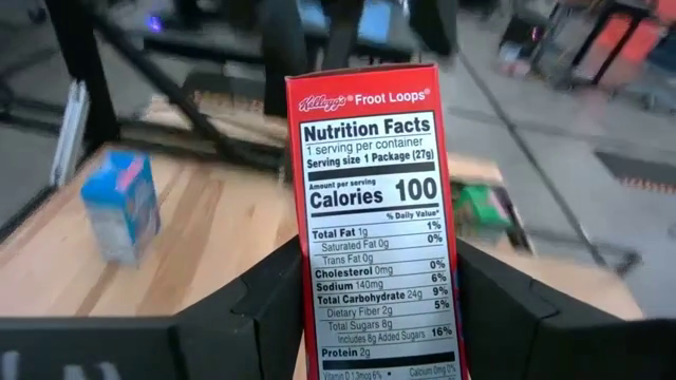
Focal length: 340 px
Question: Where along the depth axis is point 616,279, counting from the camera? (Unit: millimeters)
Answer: 366 mm or so.

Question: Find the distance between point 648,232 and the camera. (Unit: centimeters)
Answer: It's about 218.4 cm away.

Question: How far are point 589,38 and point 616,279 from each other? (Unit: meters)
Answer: That's roughly 4.819 m.

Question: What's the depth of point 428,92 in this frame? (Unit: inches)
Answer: Around 3.5 in.

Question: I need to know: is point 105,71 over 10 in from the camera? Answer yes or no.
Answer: yes

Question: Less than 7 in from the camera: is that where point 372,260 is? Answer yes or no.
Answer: yes

